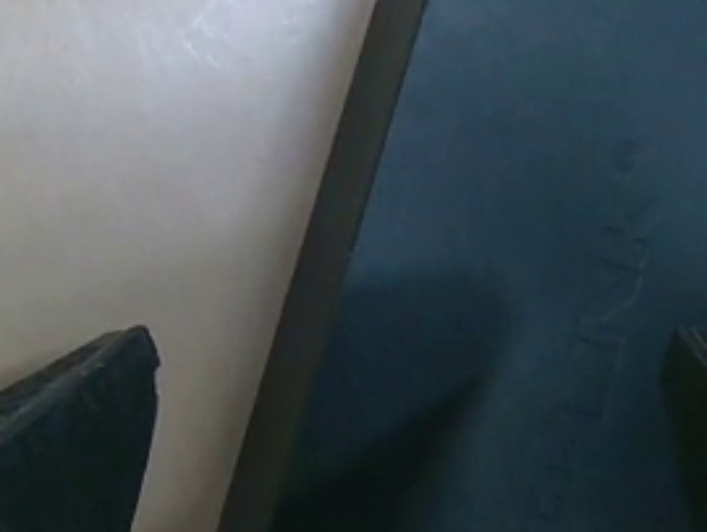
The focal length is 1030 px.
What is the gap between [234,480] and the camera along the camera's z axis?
178 millimetres

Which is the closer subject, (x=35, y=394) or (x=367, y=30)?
(x=35, y=394)

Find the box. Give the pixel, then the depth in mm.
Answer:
(574, 197), 173 mm

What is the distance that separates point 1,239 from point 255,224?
0.134 ft

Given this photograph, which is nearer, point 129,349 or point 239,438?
point 129,349

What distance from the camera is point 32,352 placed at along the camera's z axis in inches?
6.60

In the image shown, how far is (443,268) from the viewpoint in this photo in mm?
165

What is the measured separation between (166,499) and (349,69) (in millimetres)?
81

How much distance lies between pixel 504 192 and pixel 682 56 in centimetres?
4.5

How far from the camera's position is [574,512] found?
17.4cm

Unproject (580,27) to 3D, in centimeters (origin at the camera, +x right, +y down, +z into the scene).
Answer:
(3.9, -4.1, 17.3)

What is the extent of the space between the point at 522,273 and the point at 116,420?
0.070 m

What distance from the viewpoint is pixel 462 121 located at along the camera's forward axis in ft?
0.542

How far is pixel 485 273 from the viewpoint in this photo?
0.549ft

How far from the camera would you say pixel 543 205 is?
0.171 meters

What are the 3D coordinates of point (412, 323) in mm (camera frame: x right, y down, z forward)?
(10, 9, 162)

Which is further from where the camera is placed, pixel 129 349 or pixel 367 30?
pixel 367 30

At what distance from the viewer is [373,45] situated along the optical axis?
0.180 m
